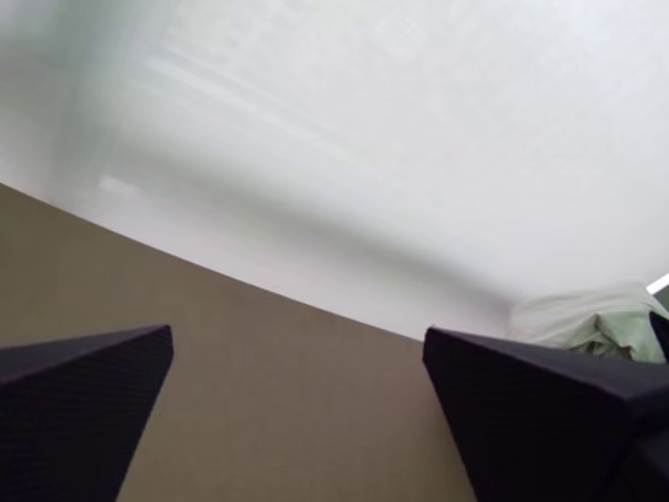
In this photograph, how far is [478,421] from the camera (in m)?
0.082

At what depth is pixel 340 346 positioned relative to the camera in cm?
69.6

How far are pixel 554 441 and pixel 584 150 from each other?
0.635 meters

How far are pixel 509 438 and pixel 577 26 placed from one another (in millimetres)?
506

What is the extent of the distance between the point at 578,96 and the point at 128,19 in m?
0.562

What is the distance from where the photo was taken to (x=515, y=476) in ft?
0.224

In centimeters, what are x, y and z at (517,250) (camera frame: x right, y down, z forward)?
(34.9, 0.2, 75.8)

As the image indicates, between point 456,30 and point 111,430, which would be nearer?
point 111,430

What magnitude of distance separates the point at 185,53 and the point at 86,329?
343mm

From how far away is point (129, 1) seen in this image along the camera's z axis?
1.129 feet

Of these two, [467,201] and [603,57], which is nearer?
[603,57]

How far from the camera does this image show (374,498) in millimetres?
573

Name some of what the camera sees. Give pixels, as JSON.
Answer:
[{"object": "t-shirt", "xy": [592, 321]}]

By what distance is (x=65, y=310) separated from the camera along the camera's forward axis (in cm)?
43.4

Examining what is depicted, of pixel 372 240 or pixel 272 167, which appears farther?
pixel 372 240

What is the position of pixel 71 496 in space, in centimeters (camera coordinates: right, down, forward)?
(-4.5, 4.5, 5.5)

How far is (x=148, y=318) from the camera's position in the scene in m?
0.506

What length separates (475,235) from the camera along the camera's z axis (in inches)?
28.08
